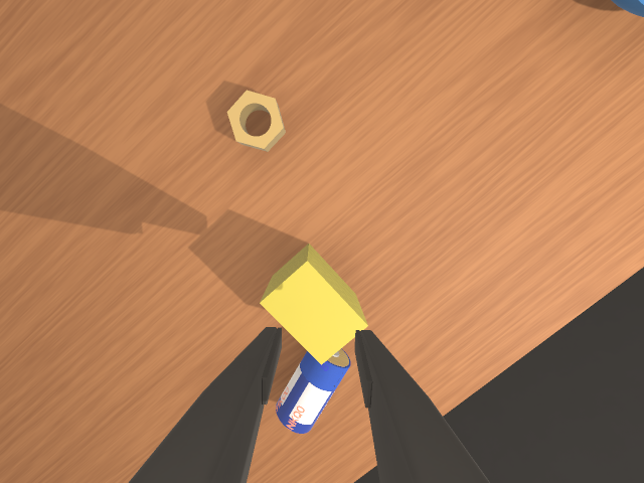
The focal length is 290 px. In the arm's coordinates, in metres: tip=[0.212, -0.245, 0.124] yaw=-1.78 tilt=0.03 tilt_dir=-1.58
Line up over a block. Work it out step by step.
Block: pixel (314, 304)
Where the gripper would land: (317, 306)
Error right in the image ≈ -0.001 m
Error up in the image ≈ 0.002 m
Image right, in the arm's axes = (cos(yaw), sin(yaw)) = (cos(-1.78), sin(-1.78)) = (-0.208, -0.978)
Image up, in the arm's axes = (-sin(yaw), cos(yaw)) = (0.978, -0.208)
Move = error right · image right + error up · image up = -0.001 · (-0.208, -0.978) + 0.002 · (0.978, -0.208) = (0.002, 0.001) m
Target = tip + move = (0.212, -0.245) + (0.002, 0.001) = (0.214, -0.244) m
Distance to move = √(0.002² + 0.001²) = 0.002 m
Lined up before moving (within 0.02 m)? 0.002 < 0.02, so yes
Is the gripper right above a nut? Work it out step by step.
Nut: pixel (243, 114)
Where the gripper would land: (317, 306)
Error right in the image ≈ -0.051 m
Error up in the image ≈ 0.116 m
Image right, in the arm's axes = (cos(yaw), sin(yaw)) = (cos(-1.78), sin(-1.78)) = (-0.208, -0.978)
Image up, in the arm's axes = (-sin(yaw), cos(yaw)) = (0.978, -0.208)
Move = error right · image right + error up · image up = -0.051 · (-0.208, -0.978) + 0.116 · (0.978, -0.208) = (0.124, 0.026) m
Target = tip + move = (0.212, -0.245) + (0.124, 0.026) = (0.336, -0.219) m
Distance to move = √(0.124² + 0.026²) = 0.127 m
Lined up (within 0.02 m)? 0.127 ≥ 0.02, so no
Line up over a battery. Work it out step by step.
Battery: pixel (310, 390)
Where the gripper would land: (317, 306)
Error right in the image ≈ -0.003 m
Error up in the image ≈ -0.073 m
Image right, in the arm's axes = (cos(yaw), sin(yaw)) = (cos(-1.78), sin(-1.78)) = (-0.208, -0.978)
Image up, in the arm's axes = (-sin(yaw), cos(yaw)) = (0.978, -0.208)
Move = error right · image right + error up · image up = -0.003 · (-0.208, -0.978) + (-0.073) · (0.978, -0.208) = (-0.071, 0.018) m
Target = tip + move = (0.212, -0.245) + (-0.071, 0.018) = (0.141, -0.227) m
Distance to move = √((-0.071)² + 0.018²) = 0.073 m
Lined up before moving (within 0.02 m)? 0.073 ≥ 0.02, so no
